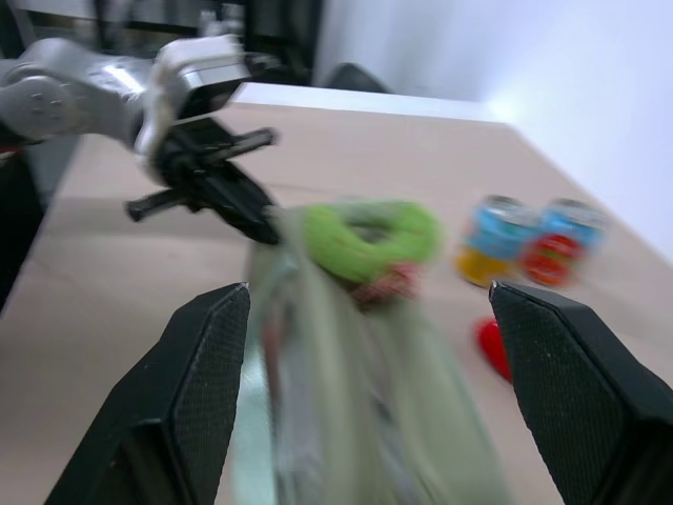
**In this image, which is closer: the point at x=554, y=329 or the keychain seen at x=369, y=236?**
the point at x=554, y=329

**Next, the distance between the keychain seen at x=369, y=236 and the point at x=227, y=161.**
about 0.122 m

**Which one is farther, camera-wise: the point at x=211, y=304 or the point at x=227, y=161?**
the point at x=227, y=161

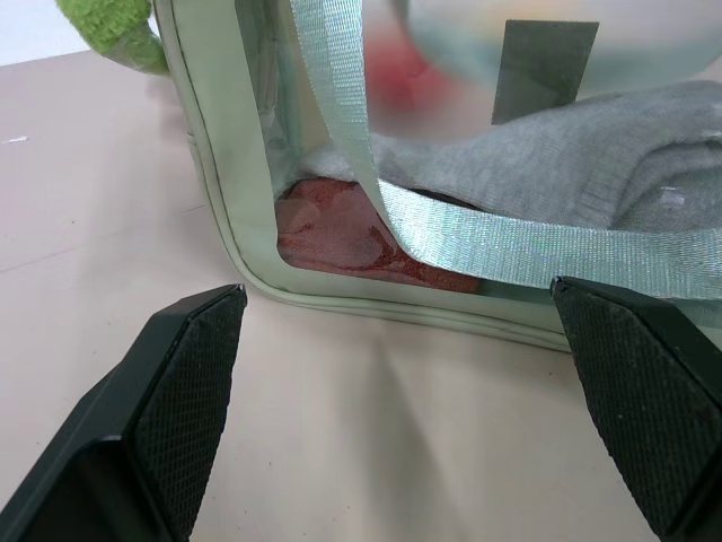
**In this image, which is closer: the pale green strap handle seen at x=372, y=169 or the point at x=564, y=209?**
the pale green strap handle seen at x=372, y=169

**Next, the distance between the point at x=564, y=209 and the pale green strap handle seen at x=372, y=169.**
about 0.073 m

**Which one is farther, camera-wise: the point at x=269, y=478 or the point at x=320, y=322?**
the point at x=320, y=322

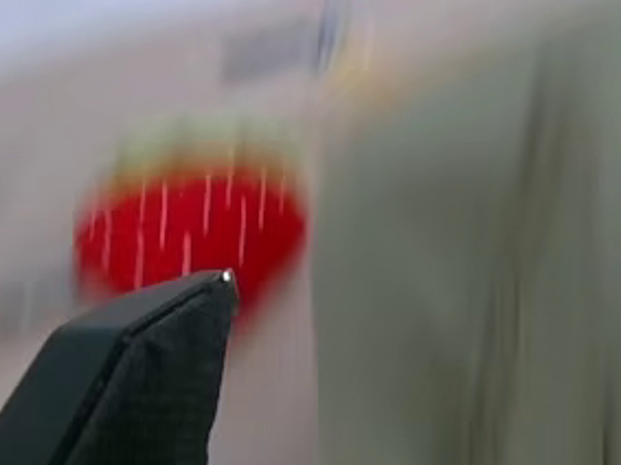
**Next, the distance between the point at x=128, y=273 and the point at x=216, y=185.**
about 0.056 m

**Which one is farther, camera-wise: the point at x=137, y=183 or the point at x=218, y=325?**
the point at x=137, y=183

